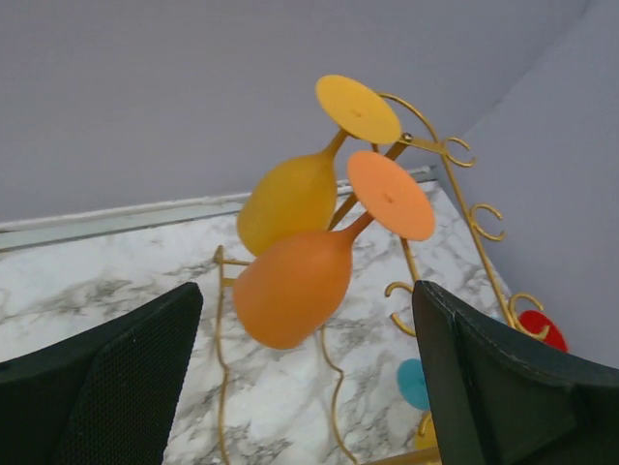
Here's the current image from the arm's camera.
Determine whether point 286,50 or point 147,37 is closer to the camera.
Point 147,37, I think.
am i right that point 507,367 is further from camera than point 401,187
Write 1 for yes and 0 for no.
0
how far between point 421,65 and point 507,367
Approximately 0.600 meters.
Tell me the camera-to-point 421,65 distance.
Point 421,65 sits about 0.597 meters away.
